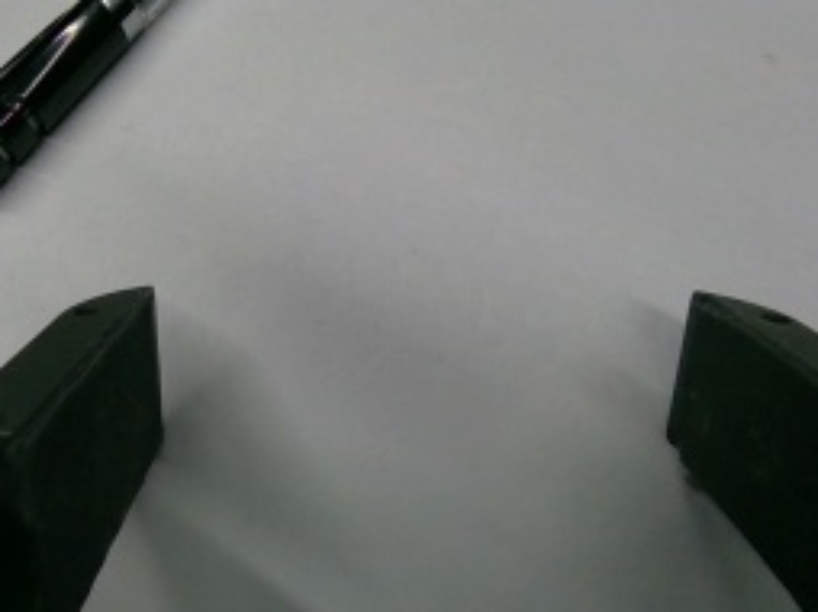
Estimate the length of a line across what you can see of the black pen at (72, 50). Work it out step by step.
True size ≈ 1.3 cm
Edges: (48, 26), (98, 76)
Apparent size = √((98 - 48)² + (76 - 26)²) = 71 px
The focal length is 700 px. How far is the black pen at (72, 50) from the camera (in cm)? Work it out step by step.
Depth = focal length × true size / apparent size = 700 × 1.3 / 71 = 12.8 cm
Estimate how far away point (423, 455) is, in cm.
10.1
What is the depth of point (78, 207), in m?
0.123
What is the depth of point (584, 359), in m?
0.108
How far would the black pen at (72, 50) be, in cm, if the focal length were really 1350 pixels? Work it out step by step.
Depth = focal length × true size / apparent size = 1350 × 1.3 / 71 = 24.7 cm
